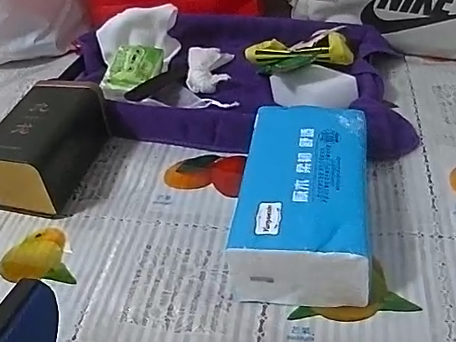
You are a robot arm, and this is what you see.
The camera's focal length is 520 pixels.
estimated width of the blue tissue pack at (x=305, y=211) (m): 0.09
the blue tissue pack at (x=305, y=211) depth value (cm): 32
